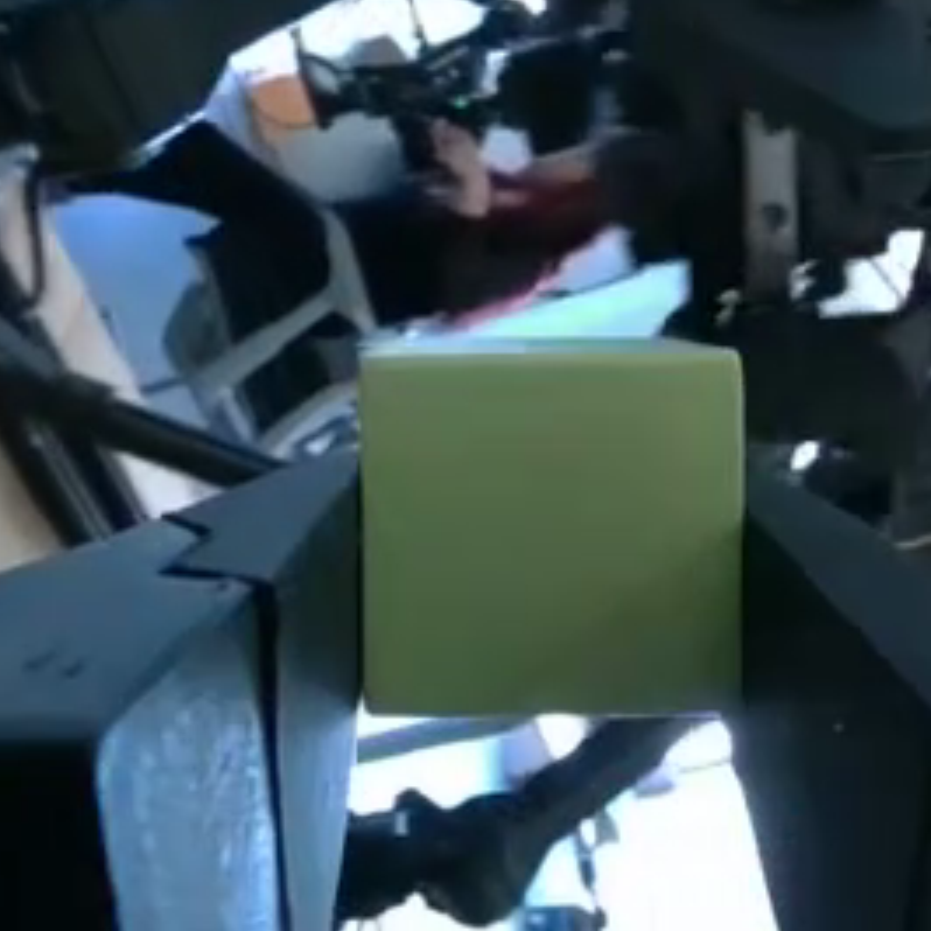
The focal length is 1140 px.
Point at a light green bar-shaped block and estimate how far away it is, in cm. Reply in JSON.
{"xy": [547, 467], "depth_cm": 9.4}
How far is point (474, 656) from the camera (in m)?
0.09
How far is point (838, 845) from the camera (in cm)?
7.4
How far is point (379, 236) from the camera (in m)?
2.48
